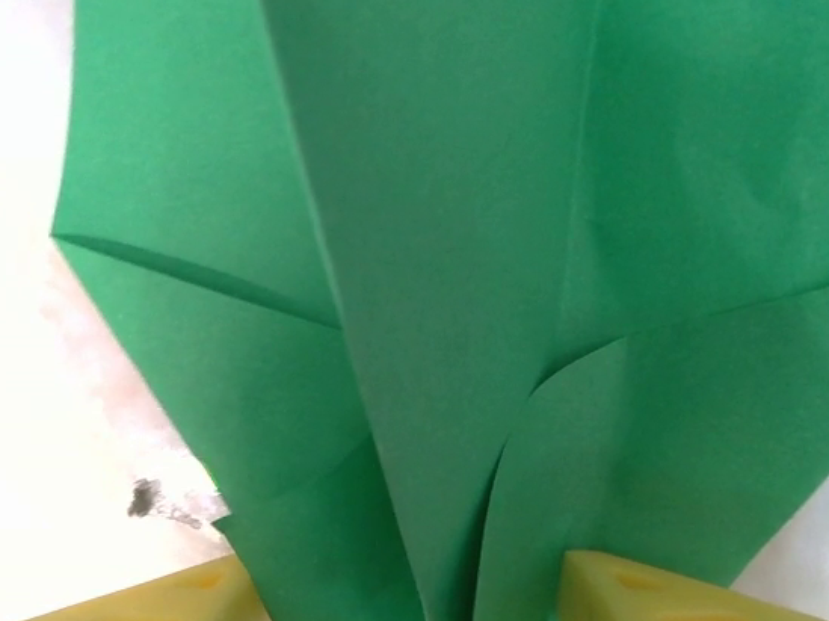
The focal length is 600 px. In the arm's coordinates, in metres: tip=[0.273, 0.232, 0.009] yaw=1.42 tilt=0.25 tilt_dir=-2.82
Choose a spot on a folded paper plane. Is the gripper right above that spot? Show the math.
Folded paper plane: pixel (432, 212)
Going straight down, the gripper lands at: (421, 578)
Offset right in the picture ≈ 0.003 m
Offset up in the picture ≈ 0.056 m
Picture right, in the arm's axes = (cos(yaw), sin(yaw)) = (cos(1.42), sin(1.42)) = (0.150, 0.989)
Picture up, in the arm's axes = (-sin(yaw), cos(yaw)) = (-0.989, 0.150)
Move = offset right × picture right + offset up × picture up = 0.003 × (0.150, 0.989) + 0.056 × (-0.989, 0.150) = (-0.055, 0.011) m
Target = tip + move = (0.273, 0.232) + (-0.055, 0.011) = (0.218, 0.243) m
Distance to move = √((-0.055)² + 0.011²) = 0.056 m
Lined up (within 0.02 m)? 0.056 ≥ 0.02, so no
